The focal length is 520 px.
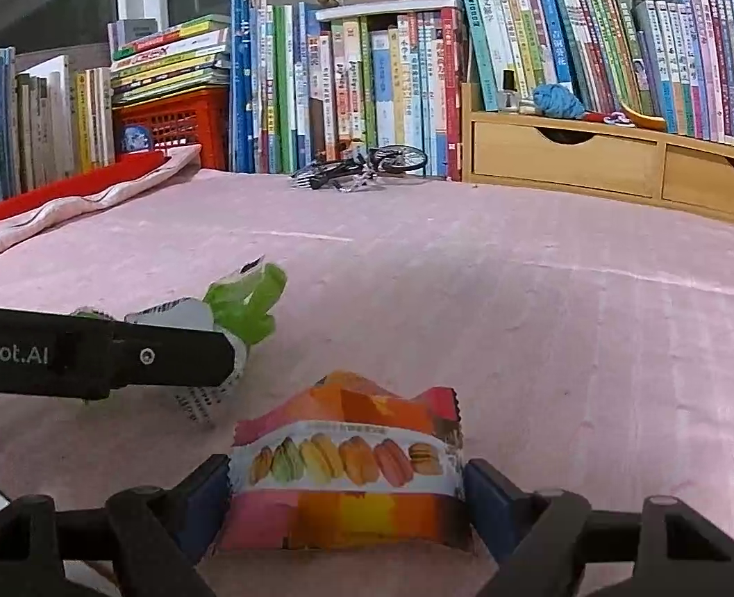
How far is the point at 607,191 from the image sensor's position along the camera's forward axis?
583 mm

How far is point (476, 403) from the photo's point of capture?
0.21 meters

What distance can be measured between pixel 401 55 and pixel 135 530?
0.71m

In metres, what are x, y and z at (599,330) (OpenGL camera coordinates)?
(0.127, -0.015, -0.263)

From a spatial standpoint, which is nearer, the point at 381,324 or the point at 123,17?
the point at 381,324

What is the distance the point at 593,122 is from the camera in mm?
568

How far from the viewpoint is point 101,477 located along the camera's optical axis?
0.562 ft

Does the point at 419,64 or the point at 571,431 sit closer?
the point at 571,431

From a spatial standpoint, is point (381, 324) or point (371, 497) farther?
point (381, 324)

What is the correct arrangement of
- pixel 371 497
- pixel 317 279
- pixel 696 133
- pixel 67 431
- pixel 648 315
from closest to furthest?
pixel 371 497
pixel 67 431
pixel 648 315
pixel 317 279
pixel 696 133

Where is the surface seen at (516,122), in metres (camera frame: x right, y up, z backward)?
(0.188, 0.223, -0.607)

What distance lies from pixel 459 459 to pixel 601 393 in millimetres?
112

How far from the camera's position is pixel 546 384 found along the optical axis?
0.22 meters

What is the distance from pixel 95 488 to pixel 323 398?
0.356 feet

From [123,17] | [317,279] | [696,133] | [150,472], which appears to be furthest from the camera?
[123,17]

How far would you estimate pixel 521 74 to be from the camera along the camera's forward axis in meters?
0.63

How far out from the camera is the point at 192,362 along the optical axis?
0.16 meters

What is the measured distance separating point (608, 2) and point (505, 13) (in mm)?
143

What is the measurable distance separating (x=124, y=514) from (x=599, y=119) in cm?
65.9

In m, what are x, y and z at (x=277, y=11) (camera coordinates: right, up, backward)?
(-0.127, 0.428, -0.675)

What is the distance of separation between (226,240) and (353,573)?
340 mm

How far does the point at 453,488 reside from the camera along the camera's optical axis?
12.0cm

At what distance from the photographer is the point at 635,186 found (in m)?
0.57
